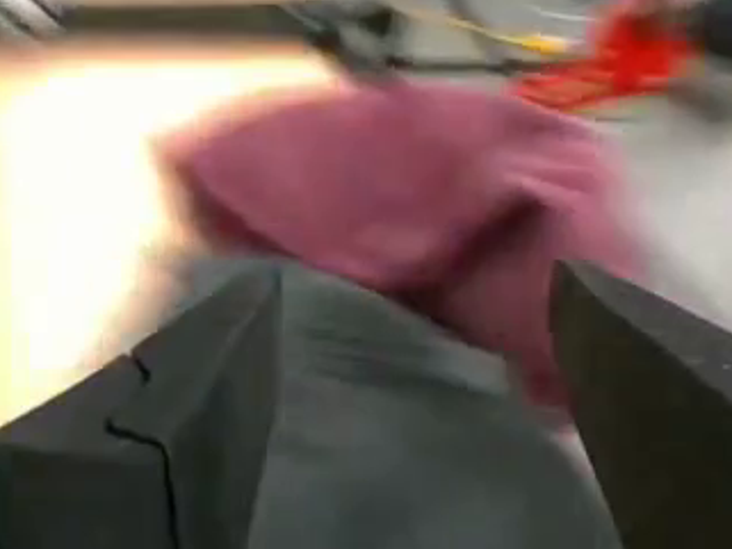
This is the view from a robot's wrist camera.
* **sideways move to the maroon cloth near (418, 185) (millimetres; positive means right):** +17
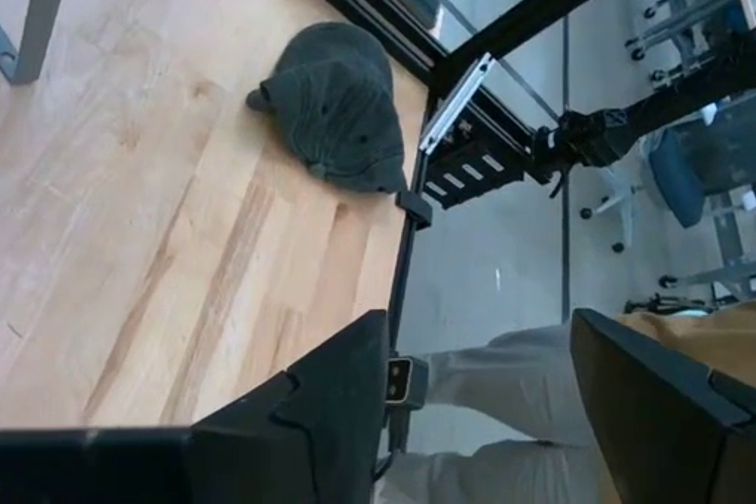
* **sideways move to the dark cap near (326, 94) (millimetres; use signs: + is right):** -122
